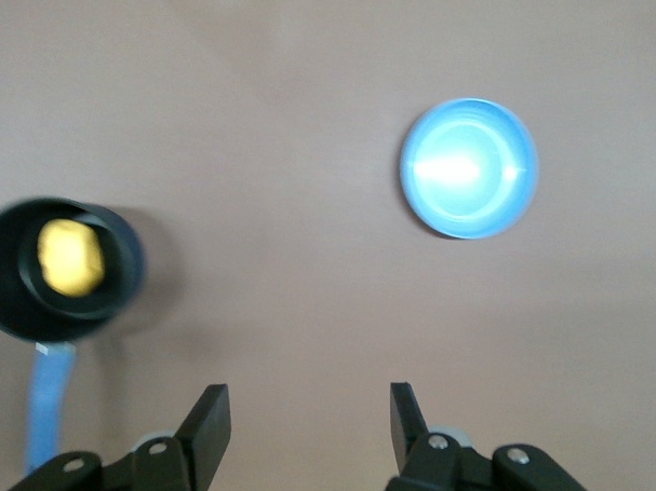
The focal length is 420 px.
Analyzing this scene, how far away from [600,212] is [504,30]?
0.314 meters

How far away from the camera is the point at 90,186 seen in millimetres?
551

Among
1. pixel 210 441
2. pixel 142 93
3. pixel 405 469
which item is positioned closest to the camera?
pixel 405 469

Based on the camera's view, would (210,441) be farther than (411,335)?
No

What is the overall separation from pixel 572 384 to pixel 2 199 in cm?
86.7

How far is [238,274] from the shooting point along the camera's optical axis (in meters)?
0.583

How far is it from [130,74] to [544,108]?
58.5cm

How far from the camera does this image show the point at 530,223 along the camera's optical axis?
0.629 metres

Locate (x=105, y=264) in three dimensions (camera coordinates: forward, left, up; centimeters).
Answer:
(53.8, 28.5, -2.5)

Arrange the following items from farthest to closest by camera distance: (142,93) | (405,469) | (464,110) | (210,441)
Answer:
(464,110) > (142,93) > (210,441) > (405,469)

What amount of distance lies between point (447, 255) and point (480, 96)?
237 mm

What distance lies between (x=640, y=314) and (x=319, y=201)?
0.555m

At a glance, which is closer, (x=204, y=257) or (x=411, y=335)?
(x=204, y=257)

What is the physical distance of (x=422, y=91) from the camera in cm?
59.3

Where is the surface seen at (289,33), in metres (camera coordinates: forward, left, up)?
(0.566, 0.052, 0.287)

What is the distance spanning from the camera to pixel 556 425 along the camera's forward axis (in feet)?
2.166

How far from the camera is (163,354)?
57.9cm

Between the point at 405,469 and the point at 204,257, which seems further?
the point at 204,257

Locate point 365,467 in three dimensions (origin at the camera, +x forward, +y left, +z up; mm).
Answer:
(628, -58, -338)

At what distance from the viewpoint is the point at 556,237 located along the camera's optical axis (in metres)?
0.636

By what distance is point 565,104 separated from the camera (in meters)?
0.620

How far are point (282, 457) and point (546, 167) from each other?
0.585 m

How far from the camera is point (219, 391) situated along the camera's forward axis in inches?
5.96
